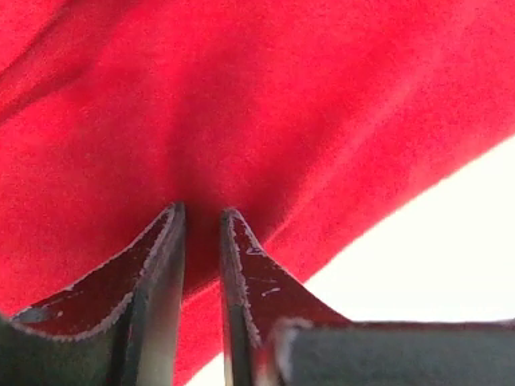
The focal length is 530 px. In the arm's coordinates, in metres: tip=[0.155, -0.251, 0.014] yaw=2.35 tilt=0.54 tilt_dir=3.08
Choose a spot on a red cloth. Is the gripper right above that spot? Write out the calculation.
Red cloth: pixel (65, 32)
Where the gripper would land: (199, 216)
Error right in the picture ~ -0.028 m
Error up in the picture ~ 0.051 m
Picture right, in the arm's axes = (cos(yaw), sin(yaw)) = (cos(2.35), sin(2.35)) = (-0.703, 0.711)
Picture up, in the arm's axes = (-sin(yaw), cos(yaw)) = (-0.711, -0.703)
Move = error right * picture right + error up * picture up = -0.028 * (-0.703, 0.711) + 0.051 * (-0.711, -0.703) = (-0.017, -0.056) m
New position = tip + move = (0.155, -0.251) + (-0.017, -0.056) = (0.138, -0.307) m
Length of the move = sqrt((-0.017)**2 + (-0.056)**2) = 0.059 m
Lined up (within 0.02 m)? 0.059 >= 0.02, so no
